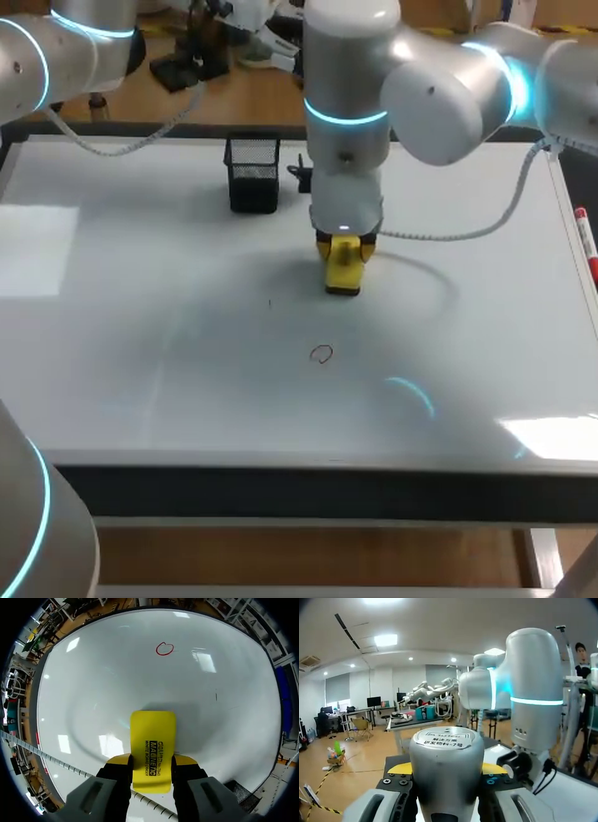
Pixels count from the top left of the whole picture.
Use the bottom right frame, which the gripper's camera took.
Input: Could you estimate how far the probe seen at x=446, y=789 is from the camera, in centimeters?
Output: 6.4 centimeters, roughly.
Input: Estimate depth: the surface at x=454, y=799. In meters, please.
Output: Its depth is about 0.064 meters.
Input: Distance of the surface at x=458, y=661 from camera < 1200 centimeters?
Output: Yes
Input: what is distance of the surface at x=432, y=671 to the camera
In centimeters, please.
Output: Depth: 495.4 centimeters.
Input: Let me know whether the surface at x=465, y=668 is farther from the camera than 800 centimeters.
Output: No
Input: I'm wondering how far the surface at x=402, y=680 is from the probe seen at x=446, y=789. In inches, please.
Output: The distance is about 199.5 inches.
